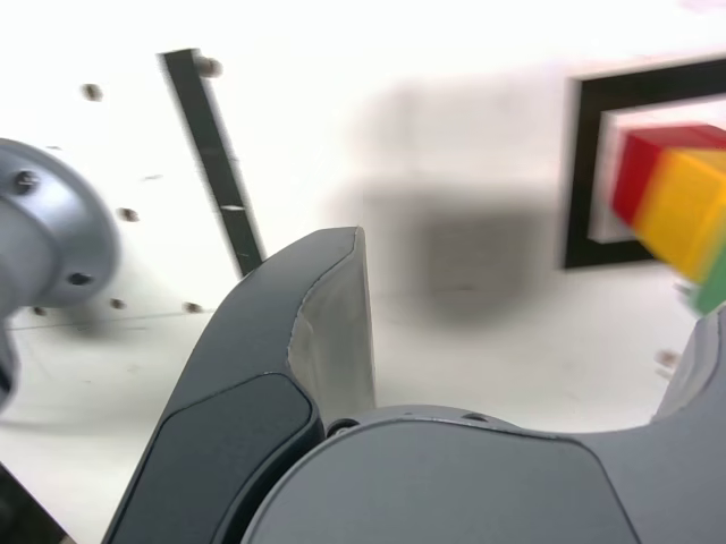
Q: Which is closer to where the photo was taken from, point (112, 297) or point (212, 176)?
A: point (212, 176)
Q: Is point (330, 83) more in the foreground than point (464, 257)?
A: yes
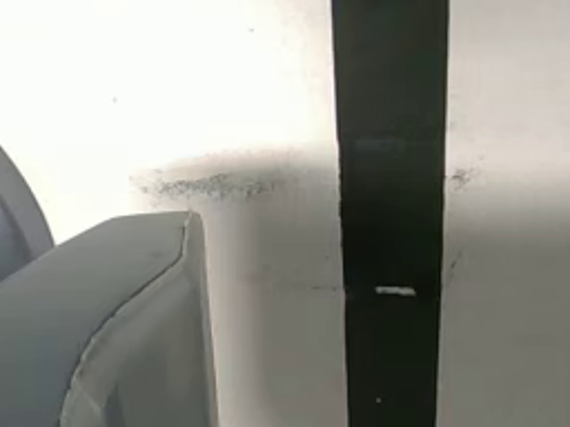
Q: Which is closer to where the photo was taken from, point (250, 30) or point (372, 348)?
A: point (250, 30)
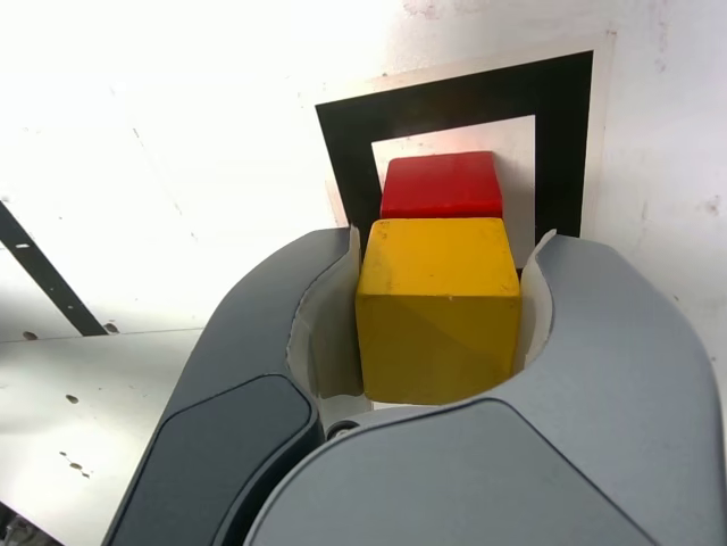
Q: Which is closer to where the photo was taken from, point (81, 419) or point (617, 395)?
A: point (617, 395)
